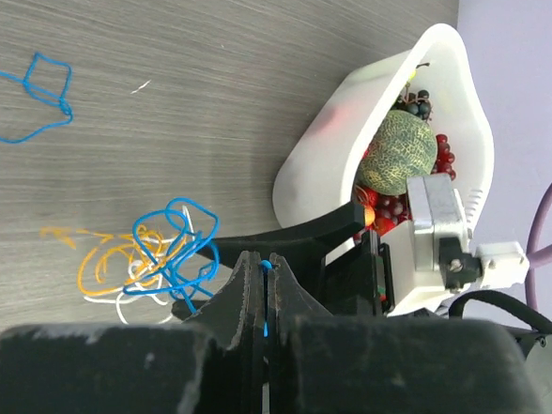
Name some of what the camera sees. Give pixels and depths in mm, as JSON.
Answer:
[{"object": "grey wood-grain table", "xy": [252, 81], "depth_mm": 455}]

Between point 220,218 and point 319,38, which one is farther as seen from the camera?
point 319,38

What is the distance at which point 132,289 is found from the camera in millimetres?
378

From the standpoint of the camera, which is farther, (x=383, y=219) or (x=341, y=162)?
(x=383, y=219)

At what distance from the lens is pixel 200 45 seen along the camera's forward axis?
0.406 meters

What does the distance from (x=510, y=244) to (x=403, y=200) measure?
1.331 ft

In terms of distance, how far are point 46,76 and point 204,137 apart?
16.0 centimetres

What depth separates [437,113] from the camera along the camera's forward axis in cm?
58.3

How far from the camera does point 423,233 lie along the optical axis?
0.601 feet

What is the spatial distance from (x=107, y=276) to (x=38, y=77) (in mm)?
189

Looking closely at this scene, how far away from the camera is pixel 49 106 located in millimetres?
317

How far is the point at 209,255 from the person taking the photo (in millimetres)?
276

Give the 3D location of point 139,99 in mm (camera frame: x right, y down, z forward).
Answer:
(-137, -107, 368)

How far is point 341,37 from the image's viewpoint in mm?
554

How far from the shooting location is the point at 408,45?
2.217ft

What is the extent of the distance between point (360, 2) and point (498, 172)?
1.497ft

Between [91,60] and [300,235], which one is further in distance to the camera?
[91,60]

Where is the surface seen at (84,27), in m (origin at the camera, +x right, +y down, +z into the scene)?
(-0.173, -0.162, 0.331)
